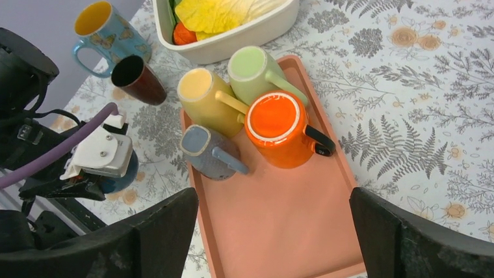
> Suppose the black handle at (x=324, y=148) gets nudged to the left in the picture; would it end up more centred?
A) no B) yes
B
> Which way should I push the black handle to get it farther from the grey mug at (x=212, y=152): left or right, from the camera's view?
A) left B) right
B
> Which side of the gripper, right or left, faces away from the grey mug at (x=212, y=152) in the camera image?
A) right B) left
A
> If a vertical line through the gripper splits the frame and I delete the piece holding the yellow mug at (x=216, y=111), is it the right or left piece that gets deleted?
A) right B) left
B
